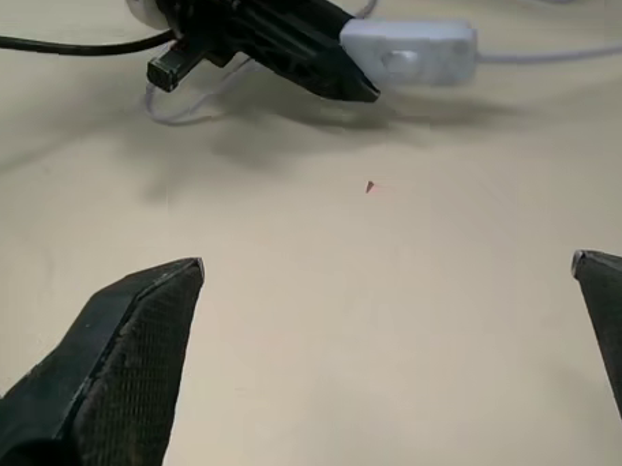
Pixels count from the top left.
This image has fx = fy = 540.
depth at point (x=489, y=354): 0.183 meters
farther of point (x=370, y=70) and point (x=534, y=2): point (x=534, y=2)
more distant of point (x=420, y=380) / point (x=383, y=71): point (x=383, y=71)
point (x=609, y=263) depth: 0.091 meters
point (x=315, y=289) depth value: 0.215 meters
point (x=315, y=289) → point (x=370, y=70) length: 0.102 meters
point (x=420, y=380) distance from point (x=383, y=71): 0.135 meters
